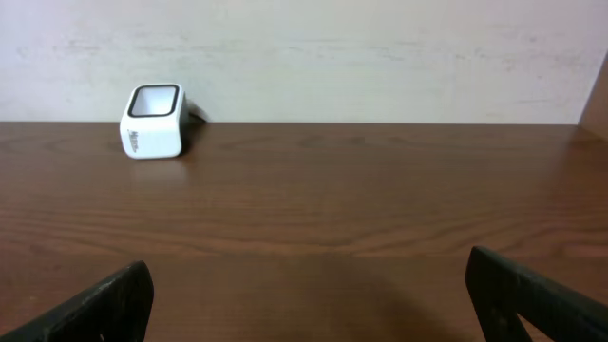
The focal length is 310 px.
whats the distance gripper tips -> the small white box at (155, 117)
a: 71 cm
b: 44 cm
b: 44 cm
